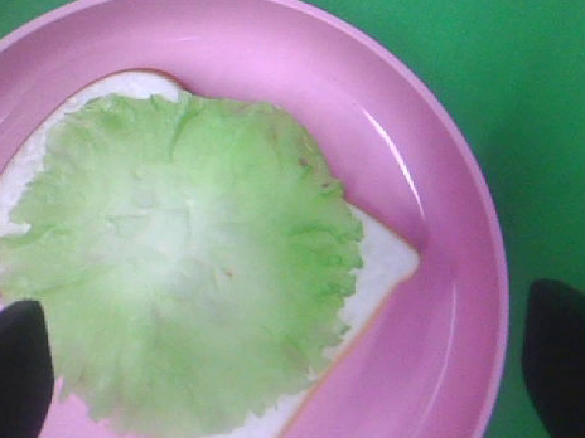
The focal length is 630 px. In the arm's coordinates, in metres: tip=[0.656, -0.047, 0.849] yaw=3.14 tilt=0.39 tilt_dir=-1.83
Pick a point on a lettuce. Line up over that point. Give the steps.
Lettuce: pixel (182, 269)
Spot straight below the gripper: (242, 267)
Gap right in the image ≈ -0.020 m
Gap up in the image ≈ -0.001 m
Image right, in the arm's axes = (cos(yaw), sin(yaw)) = (cos(3.14), sin(3.14)) = (-1.000, 0.002)
Image up, in the arm's axes = (-sin(yaw), cos(yaw)) = (-0.002, -1.000)
Move = gap right * image right + gap up * image up = -0.020 * (-1.000, 0.002) + (-0.001) * (-0.002, -1.000) = (0.020, 0.001) m
Goal = tip + move = (0.656, -0.047) + (0.020, 0.001) = (0.676, -0.046) m
Distance to move = sqrt(0.020^2 + 0.001^2) = 0.02002 m
Lined up before the move (within 0.02 m)? 0.02002 >= 0.02, so no
